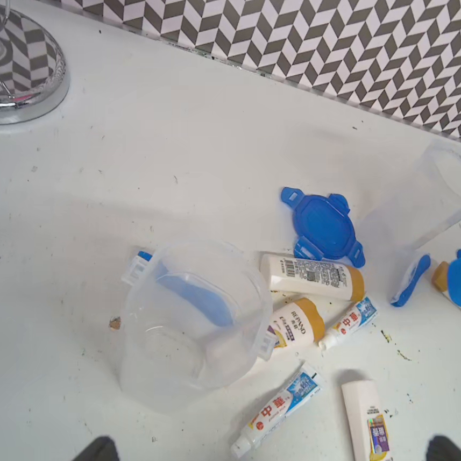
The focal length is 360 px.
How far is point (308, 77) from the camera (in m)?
0.596
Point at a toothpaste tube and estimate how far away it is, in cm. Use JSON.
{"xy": [299, 390], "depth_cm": 33.6}
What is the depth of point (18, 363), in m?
0.273
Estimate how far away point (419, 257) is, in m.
0.489
